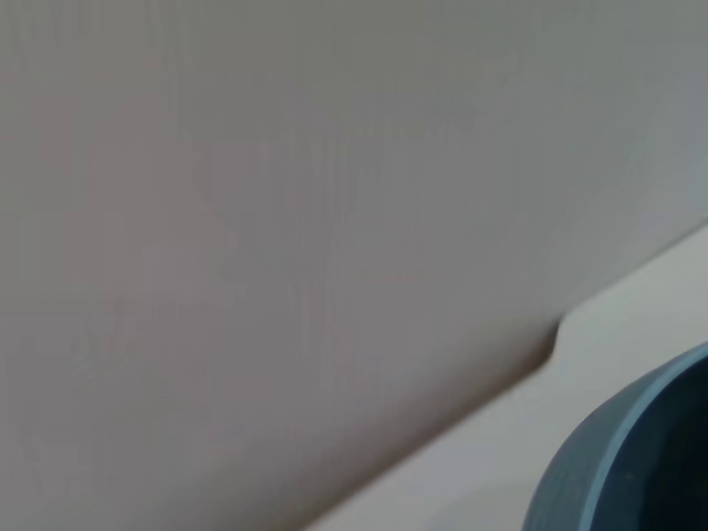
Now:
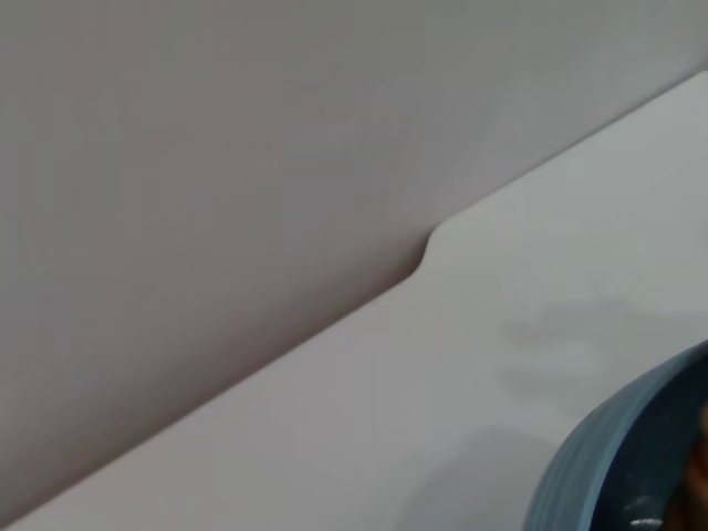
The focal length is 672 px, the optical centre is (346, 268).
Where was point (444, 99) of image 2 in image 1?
[578, 199]
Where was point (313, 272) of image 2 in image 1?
[449, 365]
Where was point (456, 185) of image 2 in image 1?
[584, 276]
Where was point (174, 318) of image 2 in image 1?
[326, 412]
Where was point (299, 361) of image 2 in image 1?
[438, 454]
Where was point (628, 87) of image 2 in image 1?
out of view
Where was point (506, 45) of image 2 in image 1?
[638, 146]
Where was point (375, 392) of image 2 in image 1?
[517, 490]
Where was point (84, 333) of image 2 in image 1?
[253, 430]
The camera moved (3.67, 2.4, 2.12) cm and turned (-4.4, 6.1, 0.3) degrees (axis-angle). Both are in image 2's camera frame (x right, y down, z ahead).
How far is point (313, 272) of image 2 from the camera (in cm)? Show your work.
Same point in image 1: (449, 365)
Lens distortion: small
With the camera's turn undone = (449, 365) rotated by (4.4, -6.1, -0.3) degrees = (376, 312)
Shift in x = 376 - 313 = 63 px
Pixels from centre = 376 - 346 = 30 px
Depth = (focal length * move right - pixels from centre * move ahead) / shift = (672 * 3.67 - 30 * 2.12) / 63 = (2466.24 - 63.6) / 63 = 2402.64 / 63 = 38.1 cm
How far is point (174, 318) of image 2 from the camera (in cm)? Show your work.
Same point in image 1: (326, 412)
Lens distortion: small
With the camera's turn undone = (326, 412) rotated by (4.4, -6.1, -0.3) degrees = (255, 360)
Shift in x = 255 - 174 = 81 px
Pixels from centre = 255 - 346 = -91 px
Depth = (focal length * move right - pixels from centre * move ahead) / shift = (672 * 3.67 - (-91) * 2.12) / 81 = (2466.24 - (-192.92)) / 81 = 2659.16 / 81 = 32.8 cm
